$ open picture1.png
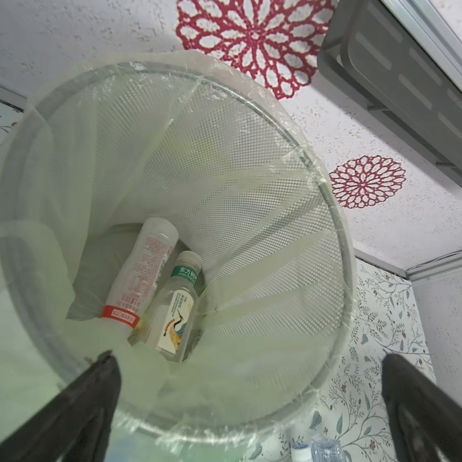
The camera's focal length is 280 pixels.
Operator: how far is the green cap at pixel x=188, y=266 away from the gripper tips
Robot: around 14 inches
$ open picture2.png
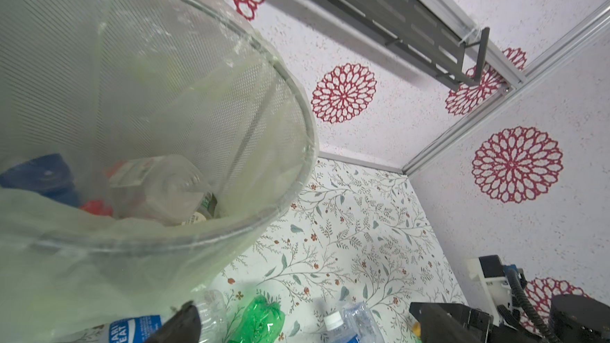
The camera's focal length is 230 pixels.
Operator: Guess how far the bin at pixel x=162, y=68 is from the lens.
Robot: around 11 inches
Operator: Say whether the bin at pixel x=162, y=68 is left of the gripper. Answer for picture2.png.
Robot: yes
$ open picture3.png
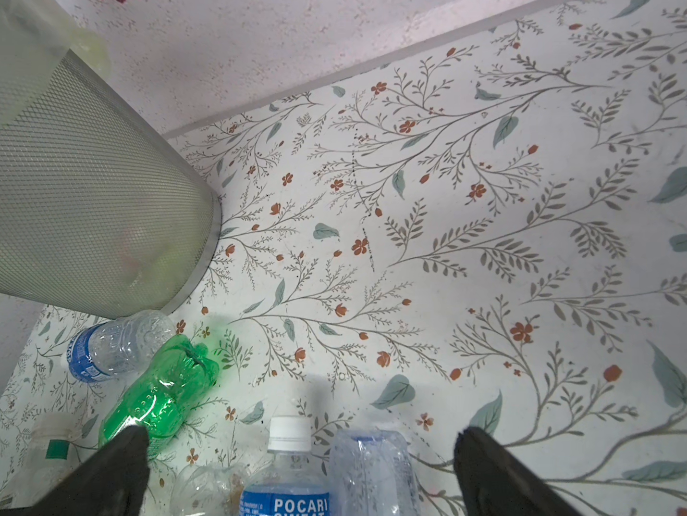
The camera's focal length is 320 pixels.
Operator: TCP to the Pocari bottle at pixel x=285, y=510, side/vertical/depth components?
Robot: left by 0 inches / down by 5 inches / forward by 2 inches
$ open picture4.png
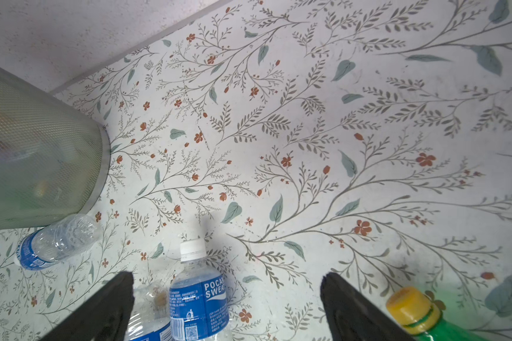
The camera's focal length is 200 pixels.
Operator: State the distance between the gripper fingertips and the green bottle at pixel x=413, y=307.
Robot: around 7 inches
